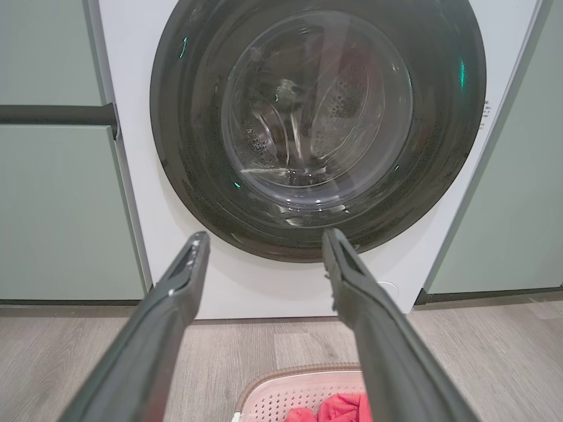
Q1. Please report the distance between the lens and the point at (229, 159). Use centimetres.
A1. 46.3 centimetres

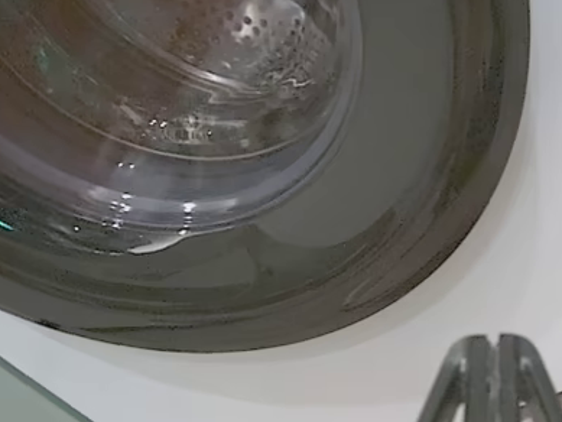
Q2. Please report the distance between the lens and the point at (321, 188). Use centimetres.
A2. 50.2 centimetres

